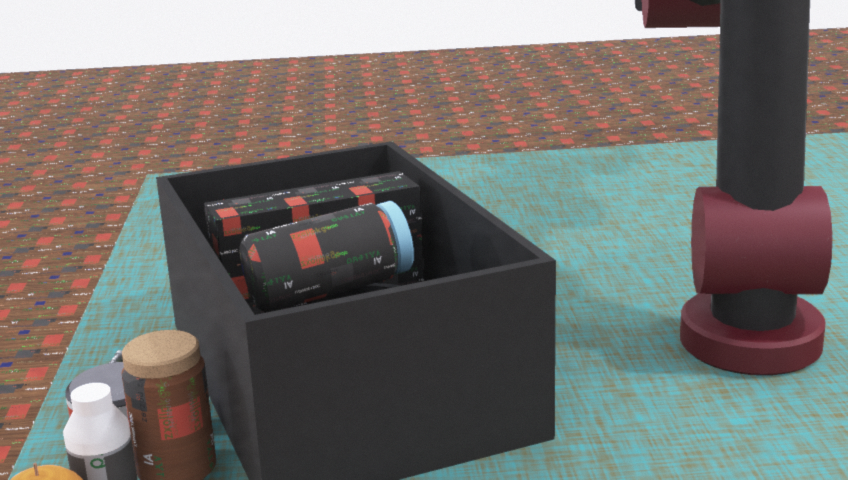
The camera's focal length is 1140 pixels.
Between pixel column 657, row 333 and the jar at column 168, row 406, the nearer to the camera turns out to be the jar at column 168, row 406.
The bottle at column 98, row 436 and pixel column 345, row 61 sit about 452.0 centimetres from each other.
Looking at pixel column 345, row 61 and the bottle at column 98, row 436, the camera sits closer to the bottle at column 98, row 436.
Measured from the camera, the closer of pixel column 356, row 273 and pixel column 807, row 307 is pixel column 356, row 273.
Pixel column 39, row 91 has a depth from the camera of 497.1 centimetres.
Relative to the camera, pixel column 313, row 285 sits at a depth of 97.9 centimetres.
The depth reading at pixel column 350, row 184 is 113.7 centimetres.
